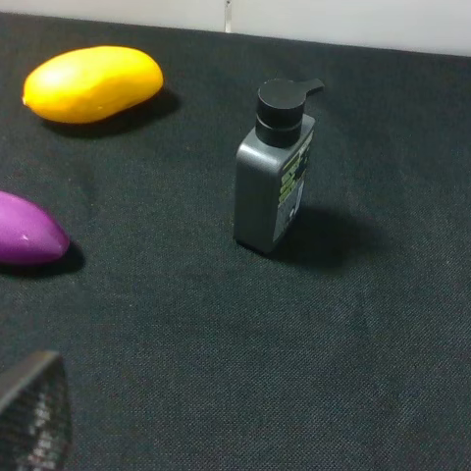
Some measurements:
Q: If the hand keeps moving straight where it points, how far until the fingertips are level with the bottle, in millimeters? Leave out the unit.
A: 296
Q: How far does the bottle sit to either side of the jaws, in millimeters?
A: left: 6
